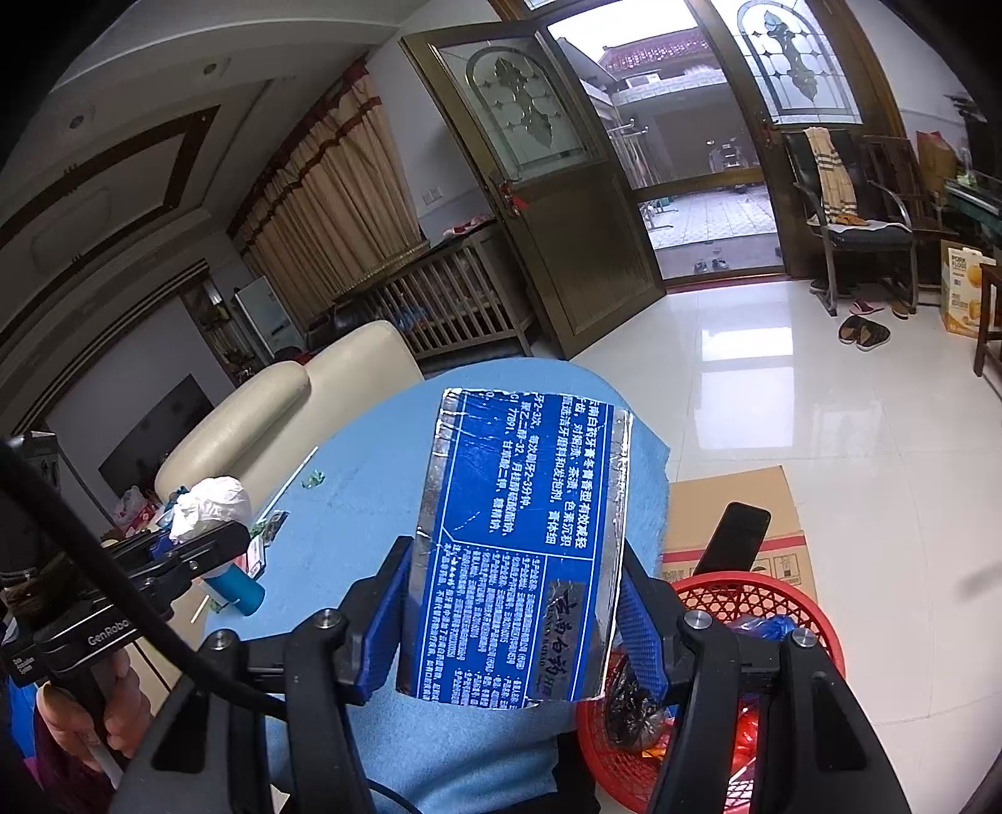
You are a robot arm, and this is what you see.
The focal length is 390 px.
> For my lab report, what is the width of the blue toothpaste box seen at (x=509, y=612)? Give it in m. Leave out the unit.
0.052
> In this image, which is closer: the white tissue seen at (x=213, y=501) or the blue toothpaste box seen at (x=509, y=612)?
blue toothpaste box
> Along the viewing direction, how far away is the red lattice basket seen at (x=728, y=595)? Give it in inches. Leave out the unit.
12.6
